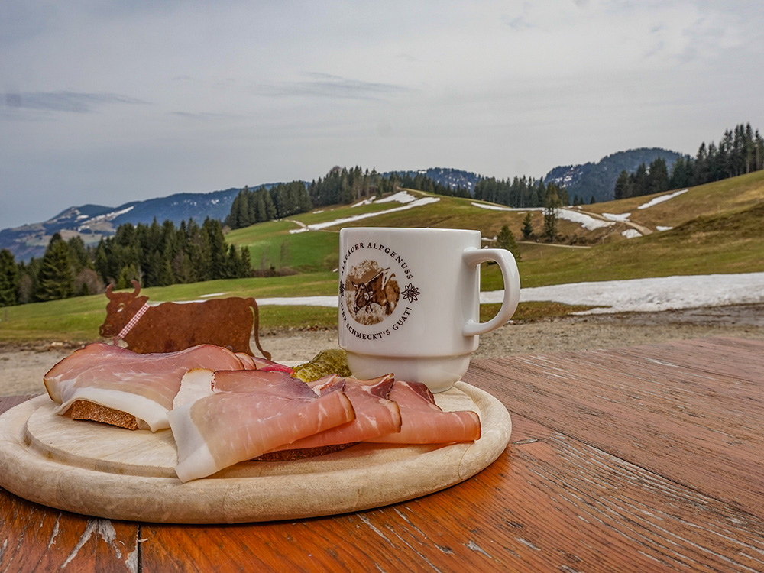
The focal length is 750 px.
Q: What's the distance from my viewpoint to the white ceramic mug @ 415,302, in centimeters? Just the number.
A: 43.4
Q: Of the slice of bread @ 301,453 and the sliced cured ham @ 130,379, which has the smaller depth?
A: slice of bread
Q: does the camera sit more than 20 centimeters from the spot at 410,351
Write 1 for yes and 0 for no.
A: 1
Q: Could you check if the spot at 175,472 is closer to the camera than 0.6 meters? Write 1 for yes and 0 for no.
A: 1
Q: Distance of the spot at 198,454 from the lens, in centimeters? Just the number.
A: 33.3
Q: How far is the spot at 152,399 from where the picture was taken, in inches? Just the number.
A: 15.5
